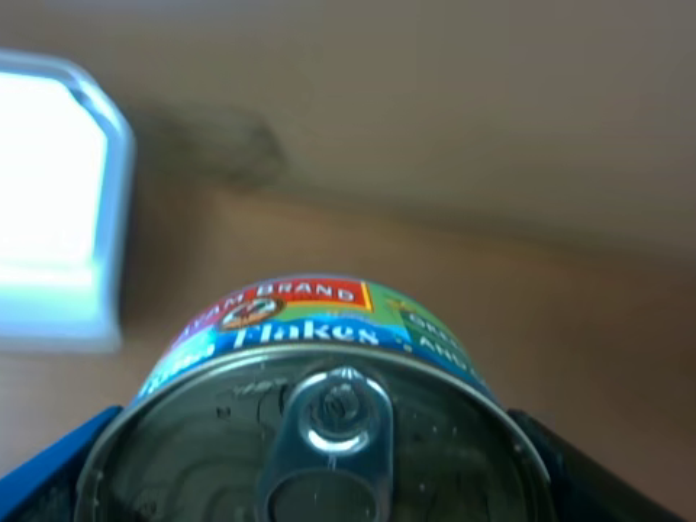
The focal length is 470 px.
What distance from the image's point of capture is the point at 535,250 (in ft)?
1.244

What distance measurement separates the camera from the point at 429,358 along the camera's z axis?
7.3 centimetres

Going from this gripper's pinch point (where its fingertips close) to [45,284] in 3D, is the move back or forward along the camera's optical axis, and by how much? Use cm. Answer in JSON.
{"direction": "forward", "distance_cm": 12.1}

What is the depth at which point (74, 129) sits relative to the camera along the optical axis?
222 mm

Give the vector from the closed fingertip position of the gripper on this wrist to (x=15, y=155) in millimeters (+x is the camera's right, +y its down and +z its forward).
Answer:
(-153, -85, 118)

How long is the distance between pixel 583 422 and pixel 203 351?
32.5cm

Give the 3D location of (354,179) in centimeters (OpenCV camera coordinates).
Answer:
(0.4, -6.2, 35.8)

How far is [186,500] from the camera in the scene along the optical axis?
73mm

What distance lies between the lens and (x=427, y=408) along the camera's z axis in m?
0.072

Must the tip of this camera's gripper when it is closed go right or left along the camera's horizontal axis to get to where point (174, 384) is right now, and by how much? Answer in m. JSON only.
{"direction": "left", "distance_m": 0.020}

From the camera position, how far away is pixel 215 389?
0.069 m

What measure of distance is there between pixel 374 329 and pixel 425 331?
0.038 ft

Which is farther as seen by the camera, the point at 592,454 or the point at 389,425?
the point at 592,454

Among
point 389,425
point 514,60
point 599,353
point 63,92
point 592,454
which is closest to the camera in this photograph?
point 389,425

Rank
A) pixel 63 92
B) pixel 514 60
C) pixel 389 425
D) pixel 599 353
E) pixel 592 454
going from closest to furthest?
pixel 389 425 → pixel 63 92 → pixel 514 60 → pixel 592 454 → pixel 599 353

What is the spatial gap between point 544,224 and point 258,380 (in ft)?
1.224

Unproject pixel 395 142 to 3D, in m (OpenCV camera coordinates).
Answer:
(0.032, -0.082, 0.330)

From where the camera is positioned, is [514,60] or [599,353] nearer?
[514,60]

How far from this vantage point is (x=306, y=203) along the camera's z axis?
338 millimetres

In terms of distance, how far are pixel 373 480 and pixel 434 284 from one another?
27.4cm

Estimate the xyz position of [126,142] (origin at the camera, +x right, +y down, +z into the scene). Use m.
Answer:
(-0.123, -0.066, 0.253)

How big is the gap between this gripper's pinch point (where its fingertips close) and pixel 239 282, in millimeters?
214

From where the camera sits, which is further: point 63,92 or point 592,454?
point 592,454

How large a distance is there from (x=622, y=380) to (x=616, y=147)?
0.544 ft

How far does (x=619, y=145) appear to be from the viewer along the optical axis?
1.099ft

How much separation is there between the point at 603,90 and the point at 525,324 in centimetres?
16.0

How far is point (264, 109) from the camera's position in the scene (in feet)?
0.983
